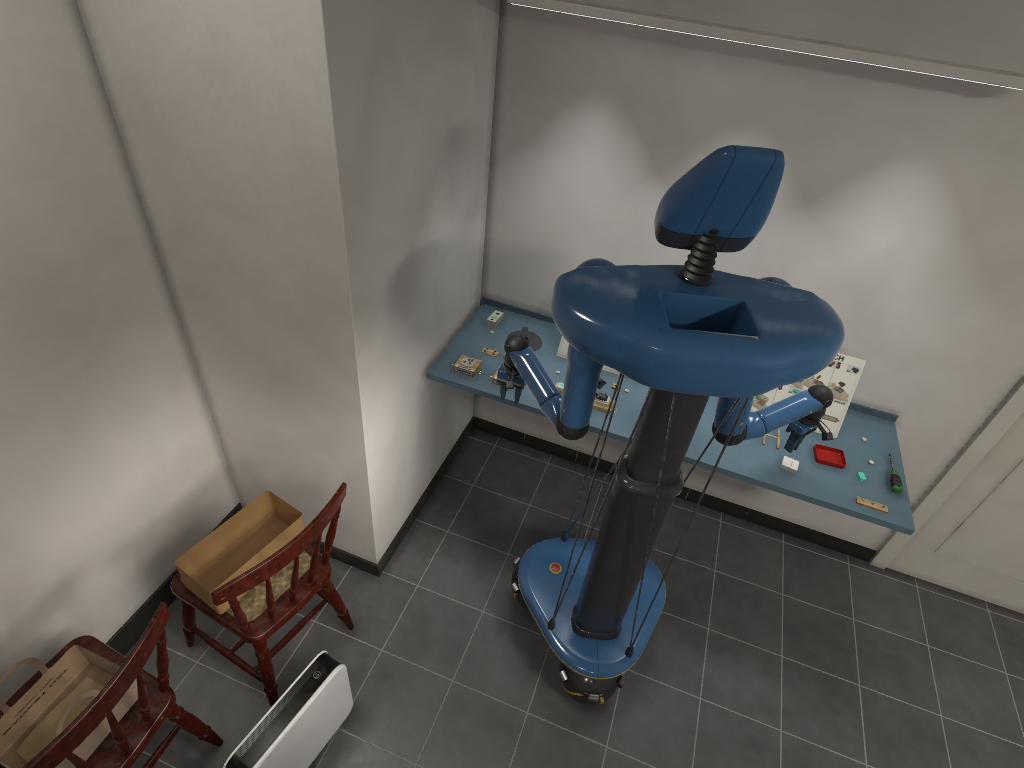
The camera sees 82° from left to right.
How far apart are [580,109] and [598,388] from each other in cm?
100.1

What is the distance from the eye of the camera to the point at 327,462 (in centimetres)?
212.9

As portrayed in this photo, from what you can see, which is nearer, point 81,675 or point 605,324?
point 605,324

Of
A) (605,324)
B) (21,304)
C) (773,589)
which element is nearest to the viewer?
(605,324)

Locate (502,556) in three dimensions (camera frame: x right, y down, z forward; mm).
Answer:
(-42, 759, 2613)

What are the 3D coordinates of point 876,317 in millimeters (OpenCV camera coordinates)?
(1296, -236, 2112)

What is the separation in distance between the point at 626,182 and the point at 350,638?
6.550 feet

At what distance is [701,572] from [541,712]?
958mm

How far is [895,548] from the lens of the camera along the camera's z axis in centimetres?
265.0

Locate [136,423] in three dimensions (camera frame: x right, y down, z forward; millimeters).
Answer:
(-1203, 127, 1904)

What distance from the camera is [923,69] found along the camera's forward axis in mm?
1429

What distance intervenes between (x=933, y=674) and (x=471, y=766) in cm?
187.0

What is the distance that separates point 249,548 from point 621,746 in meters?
1.464

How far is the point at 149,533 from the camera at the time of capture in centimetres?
210.5

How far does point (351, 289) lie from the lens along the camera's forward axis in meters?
1.602

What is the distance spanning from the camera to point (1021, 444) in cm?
218.2

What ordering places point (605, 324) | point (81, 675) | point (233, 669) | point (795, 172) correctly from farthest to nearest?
1. point (233, 669)
2. point (795, 172)
3. point (81, 675)
4. point (605, 324)

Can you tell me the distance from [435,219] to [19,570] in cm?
158.6

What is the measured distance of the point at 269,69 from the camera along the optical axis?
129.7 cm

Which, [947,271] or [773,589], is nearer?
[947,271]

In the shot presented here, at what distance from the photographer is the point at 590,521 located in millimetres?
2801

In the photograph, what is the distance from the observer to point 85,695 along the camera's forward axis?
146.0 centimetres
